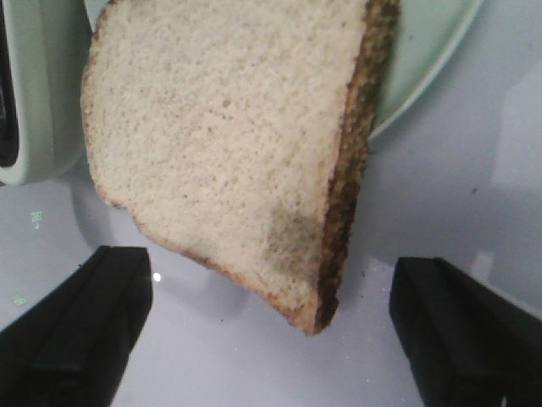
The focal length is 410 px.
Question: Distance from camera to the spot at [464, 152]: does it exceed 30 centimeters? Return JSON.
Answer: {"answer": false}

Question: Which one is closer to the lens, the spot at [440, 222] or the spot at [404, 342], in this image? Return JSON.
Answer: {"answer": "spot at [404, 342]"}

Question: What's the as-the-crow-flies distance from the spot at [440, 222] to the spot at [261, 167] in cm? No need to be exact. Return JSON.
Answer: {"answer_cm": 6}

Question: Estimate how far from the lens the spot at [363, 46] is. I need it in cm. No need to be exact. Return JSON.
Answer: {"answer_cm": 11}

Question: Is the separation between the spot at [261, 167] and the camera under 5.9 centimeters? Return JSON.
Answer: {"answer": false}

